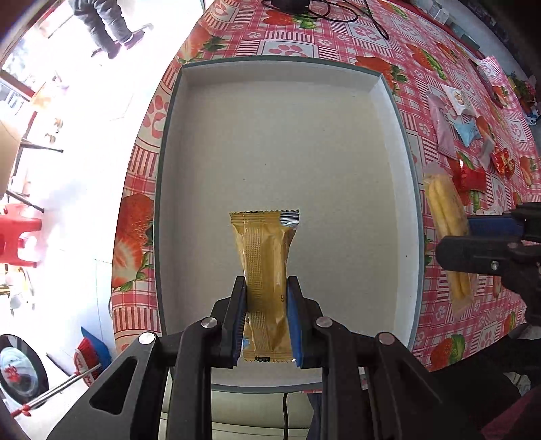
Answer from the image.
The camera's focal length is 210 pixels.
Measured point to point, the brown wafer packet at [265, 270] and the grey box at [407, 189] are 13.9cm apart.
In camera coordinates, the brown wafer packet at [265, 270] has a depth of 11.3cm.
The distance from the camera to the grey box at [407, 189] is 14.7cm.
The camera sees the spot at pixel [345, 256] at a depth of 16.1cm.
